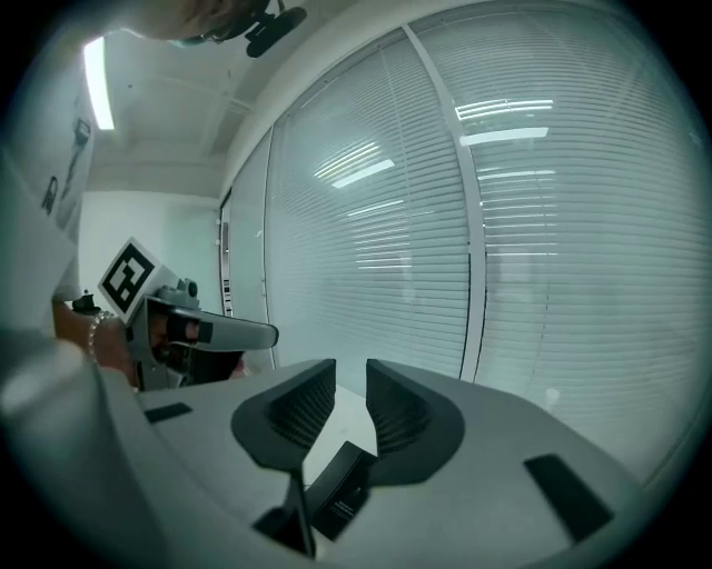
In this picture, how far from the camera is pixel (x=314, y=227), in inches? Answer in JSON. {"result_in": 28.3}
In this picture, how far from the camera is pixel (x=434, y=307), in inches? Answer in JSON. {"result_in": 17.2}
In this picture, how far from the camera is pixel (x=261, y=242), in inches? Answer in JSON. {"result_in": 42.7}
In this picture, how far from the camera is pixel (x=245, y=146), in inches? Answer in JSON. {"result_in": 58.2}
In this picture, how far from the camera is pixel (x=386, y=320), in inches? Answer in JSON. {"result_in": 20.8}
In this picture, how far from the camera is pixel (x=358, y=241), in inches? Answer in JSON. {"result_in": 22.6}
